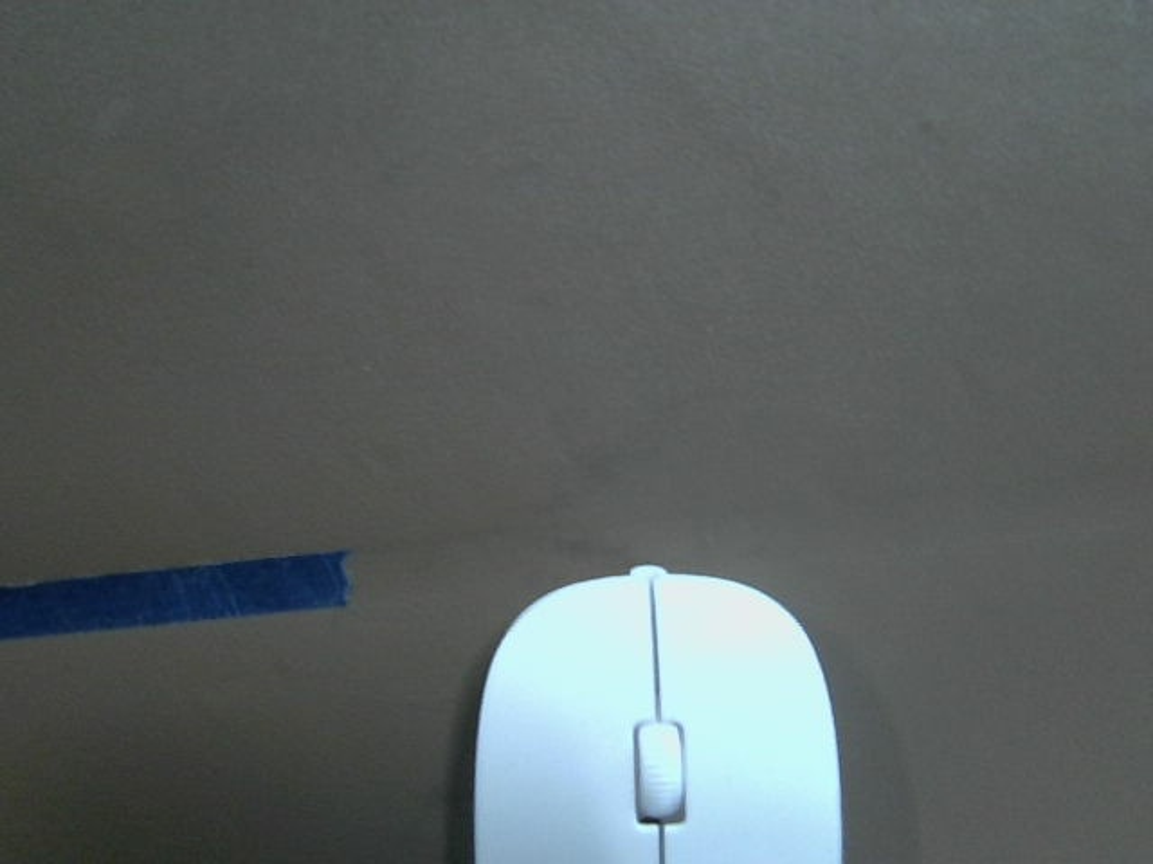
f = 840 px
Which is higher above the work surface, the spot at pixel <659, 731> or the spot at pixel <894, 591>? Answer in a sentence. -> The one that's higher is the spot at pixel <659, 731>.
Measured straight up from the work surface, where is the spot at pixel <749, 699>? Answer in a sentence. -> The spot at pixel <749, 699> is 2.1 cm above the work surface.
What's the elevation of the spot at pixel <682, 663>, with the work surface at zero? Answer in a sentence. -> The spot at pixel <682, 663> is 1.9 cm above the work surface.
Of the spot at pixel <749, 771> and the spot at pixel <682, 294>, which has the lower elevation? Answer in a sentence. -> Of the spot at pixel <749, 771> and the spot at pixel <682, 294>, the spot at pixel <682, 294> is lower.
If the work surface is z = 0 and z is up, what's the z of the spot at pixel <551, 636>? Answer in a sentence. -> The spot at pixel <551, 636> is 1.7 cm above the work surface.
